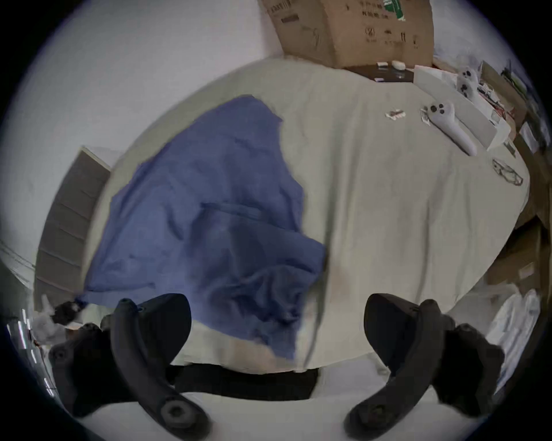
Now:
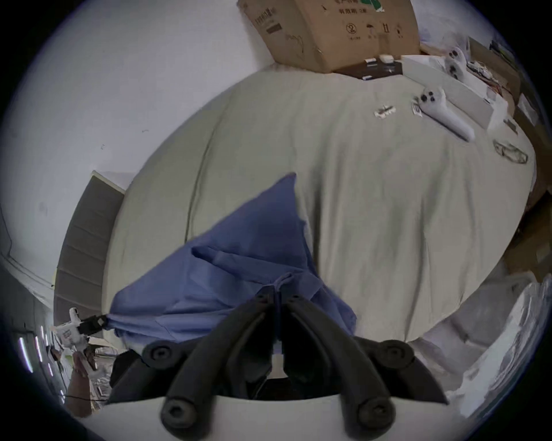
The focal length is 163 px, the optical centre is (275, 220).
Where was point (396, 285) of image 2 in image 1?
[403, 278]
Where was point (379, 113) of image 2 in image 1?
[391, 115]
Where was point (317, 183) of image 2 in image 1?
[329, 173]
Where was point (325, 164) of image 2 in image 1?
[337, 156]
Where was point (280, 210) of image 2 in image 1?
[290, 196]
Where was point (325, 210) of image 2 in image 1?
[337, 201]
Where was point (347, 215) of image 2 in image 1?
[359, 207]
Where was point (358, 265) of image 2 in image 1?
[368, 257]
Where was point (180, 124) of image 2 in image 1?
[175, 103]
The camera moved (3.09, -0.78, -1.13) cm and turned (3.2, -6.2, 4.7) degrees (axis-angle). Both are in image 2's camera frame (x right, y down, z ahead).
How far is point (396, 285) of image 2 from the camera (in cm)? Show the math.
In image 1: (403, 278)
Lens distortion: too large to triangulate
Estimated depth ≈ 11.7 cm
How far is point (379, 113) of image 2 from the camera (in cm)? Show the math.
In image 1: (391, 115)
Lens distortion: too large to triangulate
Estimated depth ≈ 20.5 cm
